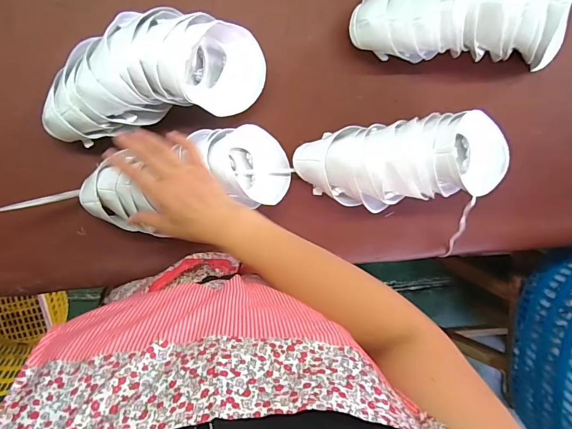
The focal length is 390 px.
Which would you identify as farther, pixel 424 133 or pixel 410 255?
pixel 410 255

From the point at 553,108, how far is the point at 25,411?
2.729 feet

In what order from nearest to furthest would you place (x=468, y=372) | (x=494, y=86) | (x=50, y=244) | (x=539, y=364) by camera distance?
(x=468, y=372) → (x=50, y=244) → (x=494, y=86) → (x=539, y=364)

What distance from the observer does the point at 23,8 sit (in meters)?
0.491

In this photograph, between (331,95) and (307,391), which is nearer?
(307,391)

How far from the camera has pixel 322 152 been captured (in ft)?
1.927

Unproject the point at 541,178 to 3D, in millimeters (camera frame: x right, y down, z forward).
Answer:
(429, -63, 758)

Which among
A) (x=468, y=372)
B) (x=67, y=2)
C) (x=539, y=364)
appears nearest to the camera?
(x=468, y=372)

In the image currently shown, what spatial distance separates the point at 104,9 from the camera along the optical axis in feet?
1.730

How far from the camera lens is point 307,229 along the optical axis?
2.142 feet

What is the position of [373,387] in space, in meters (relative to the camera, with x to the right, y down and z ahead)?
(0.049, 0.101, 0.241)

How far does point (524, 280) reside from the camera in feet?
3.248

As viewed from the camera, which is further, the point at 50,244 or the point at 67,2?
the point at 50,244

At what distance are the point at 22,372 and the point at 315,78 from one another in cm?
55.8

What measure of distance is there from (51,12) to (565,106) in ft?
2.699

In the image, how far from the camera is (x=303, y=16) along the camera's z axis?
605 millimetres

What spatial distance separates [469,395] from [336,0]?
1.790 ft

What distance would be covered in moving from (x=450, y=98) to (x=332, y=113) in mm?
190

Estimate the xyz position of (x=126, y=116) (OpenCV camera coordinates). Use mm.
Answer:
(-229, -140, 522)

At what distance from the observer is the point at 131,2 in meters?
0.540

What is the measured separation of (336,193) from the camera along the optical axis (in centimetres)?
62.2

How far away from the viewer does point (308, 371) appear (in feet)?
0.798

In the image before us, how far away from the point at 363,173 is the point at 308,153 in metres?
0.086
